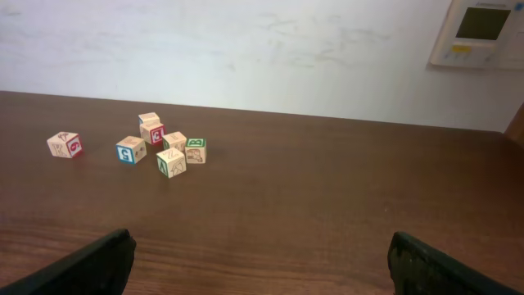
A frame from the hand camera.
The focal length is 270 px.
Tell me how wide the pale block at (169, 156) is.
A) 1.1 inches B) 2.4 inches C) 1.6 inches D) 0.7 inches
C
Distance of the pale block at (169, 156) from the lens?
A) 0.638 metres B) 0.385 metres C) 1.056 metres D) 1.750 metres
B
